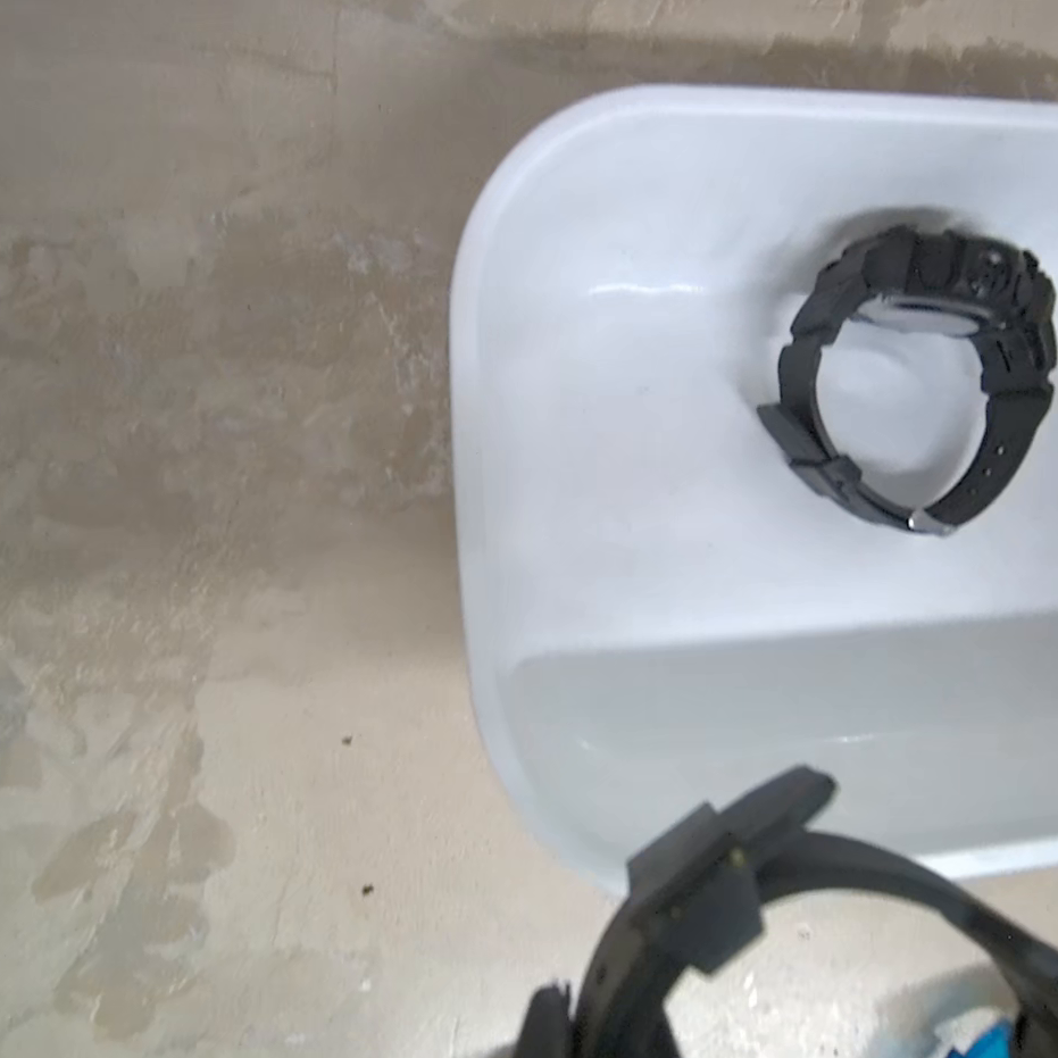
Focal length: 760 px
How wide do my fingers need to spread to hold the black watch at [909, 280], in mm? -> Approximately 77 mm
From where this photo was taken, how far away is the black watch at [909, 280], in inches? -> Approximately 7.7 in
